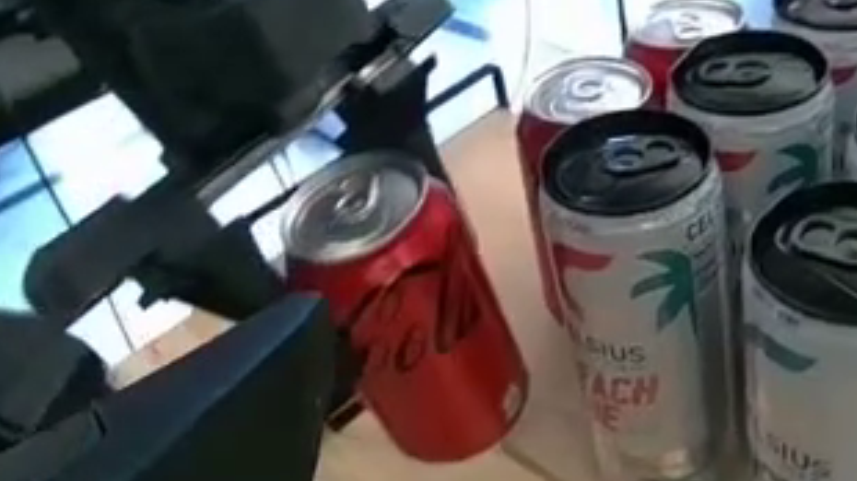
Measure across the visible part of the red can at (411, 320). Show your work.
Real size ≈ 13.5 cm
Opposite edges: (333, 163), (477, 452)
Apparent size = √((477 - 333)² + (452 - 163)²) = 323 px
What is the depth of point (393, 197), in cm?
32.3
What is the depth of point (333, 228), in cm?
31.9
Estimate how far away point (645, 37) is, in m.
0.409
